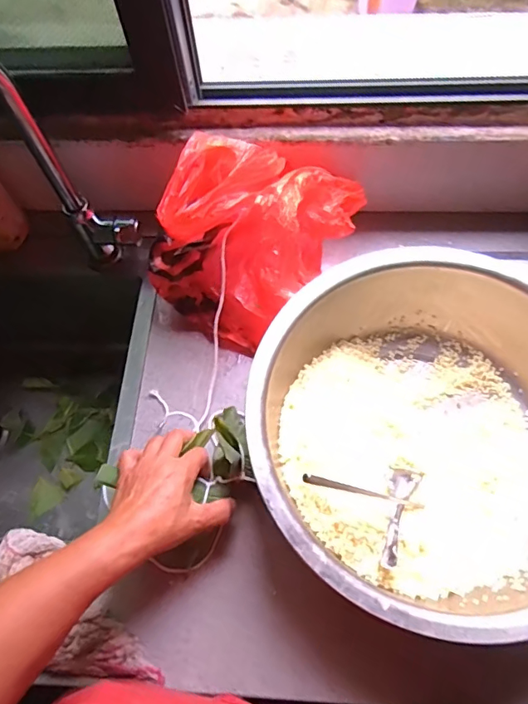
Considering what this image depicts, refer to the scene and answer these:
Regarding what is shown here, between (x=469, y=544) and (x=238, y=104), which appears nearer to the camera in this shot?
(x=469, y=544)

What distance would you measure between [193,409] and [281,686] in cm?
29.3

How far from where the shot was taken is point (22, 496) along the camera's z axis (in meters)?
0.733

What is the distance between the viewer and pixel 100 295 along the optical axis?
81.4 centimetres

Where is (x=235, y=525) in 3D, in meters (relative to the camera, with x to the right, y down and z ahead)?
(-0.031, 0.186, 0.511)

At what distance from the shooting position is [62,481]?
0.740 metres

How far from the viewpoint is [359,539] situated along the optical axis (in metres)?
0.420

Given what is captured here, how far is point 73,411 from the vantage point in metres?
0.782

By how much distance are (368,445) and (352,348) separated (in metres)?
0.121

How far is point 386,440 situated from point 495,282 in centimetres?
20.4

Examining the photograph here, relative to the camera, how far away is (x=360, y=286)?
529mm

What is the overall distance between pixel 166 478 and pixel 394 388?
0.922 feet

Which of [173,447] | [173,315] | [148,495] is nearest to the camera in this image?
[148,495]

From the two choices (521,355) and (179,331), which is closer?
(521,355)

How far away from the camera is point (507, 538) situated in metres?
0.469

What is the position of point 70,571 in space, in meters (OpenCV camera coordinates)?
(-0.149, 0.170, 0.368)

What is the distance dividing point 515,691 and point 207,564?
32.2 cm

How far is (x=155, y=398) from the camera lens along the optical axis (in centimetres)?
57.8

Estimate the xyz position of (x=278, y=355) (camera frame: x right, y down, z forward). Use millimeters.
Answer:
(15, 4, 489)

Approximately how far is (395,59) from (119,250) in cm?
47.3

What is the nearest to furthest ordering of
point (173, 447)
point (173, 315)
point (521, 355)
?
point (173, 447), point (521, 355), point (173, 315)

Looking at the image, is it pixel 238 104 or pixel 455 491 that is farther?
pixel 238 104

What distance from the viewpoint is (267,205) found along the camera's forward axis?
513 millimetres
